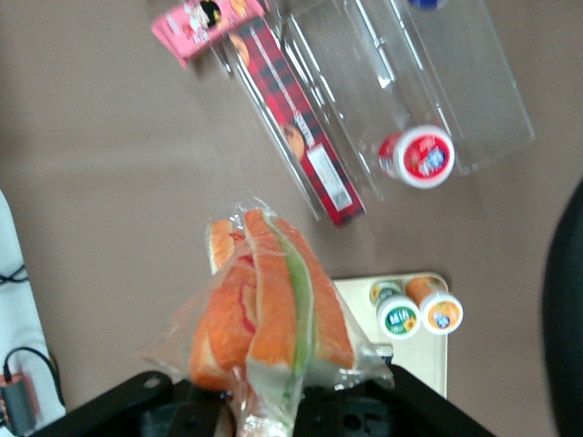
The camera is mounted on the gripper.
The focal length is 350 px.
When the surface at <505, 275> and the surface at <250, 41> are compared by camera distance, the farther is the surface at <505, 275>.
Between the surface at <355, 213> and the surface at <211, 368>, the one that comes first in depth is the surface at <211, 368>.
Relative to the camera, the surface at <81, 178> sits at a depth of 19.9 inches.
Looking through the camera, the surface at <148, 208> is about 20.3 inches away.
